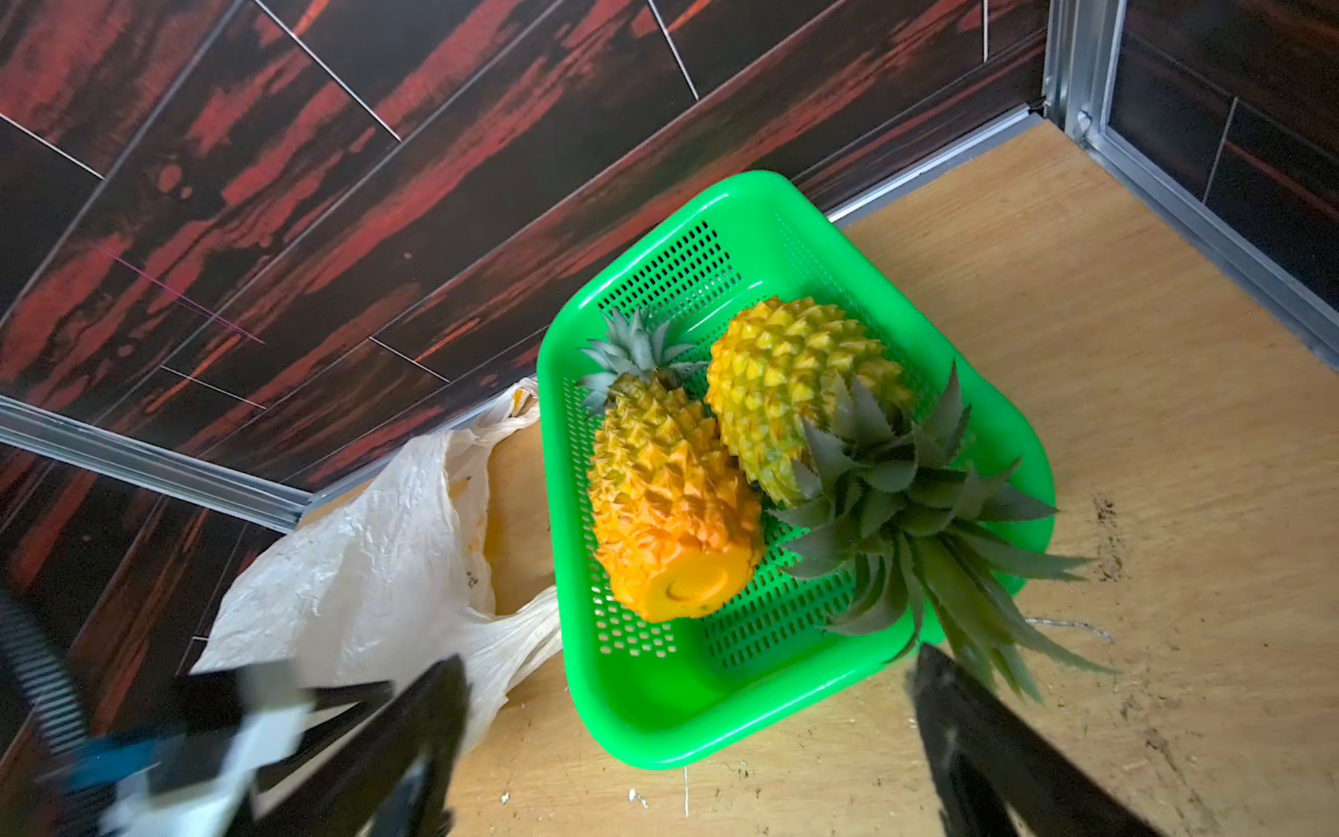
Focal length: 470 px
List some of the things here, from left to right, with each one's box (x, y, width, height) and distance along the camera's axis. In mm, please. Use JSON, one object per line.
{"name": "green plastic basket", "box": [538, 172, 516, 597], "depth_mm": 286}
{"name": "pineapple", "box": [581, 312, 184, 311], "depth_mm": 263}
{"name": "pineapple", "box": [706, 297, 206, 208], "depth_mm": 250}
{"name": "pineapple", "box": [773, 366, 337, 334], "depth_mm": 178}

